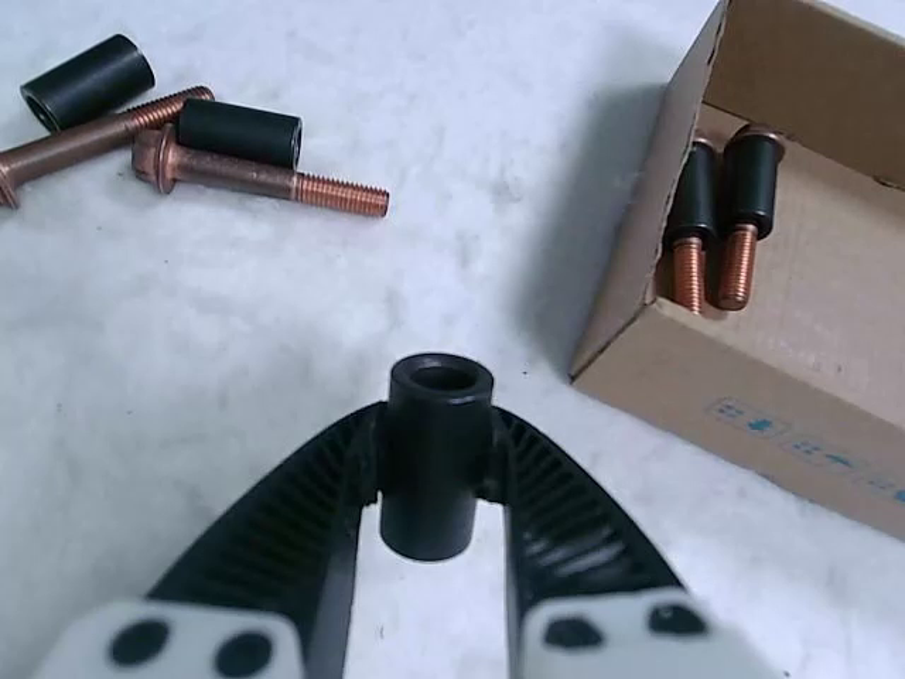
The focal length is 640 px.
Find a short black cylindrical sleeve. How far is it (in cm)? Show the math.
Location: (434, 509)
Endpoints: (421, 558), (448, 356)
Size in pixels = sqrt((448 - 421)^2 + (558 - 356)^2) = 204 px
Physical size: about 4.1 cm
Distance from the camera = focal length * physical size / size in pixels = 640 * 4.1 / 204 = 12.9 cm
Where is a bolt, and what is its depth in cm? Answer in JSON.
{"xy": [98, 130], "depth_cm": 18.5}
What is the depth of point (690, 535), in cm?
17.5
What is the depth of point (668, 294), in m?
0.204
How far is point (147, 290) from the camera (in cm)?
18.0
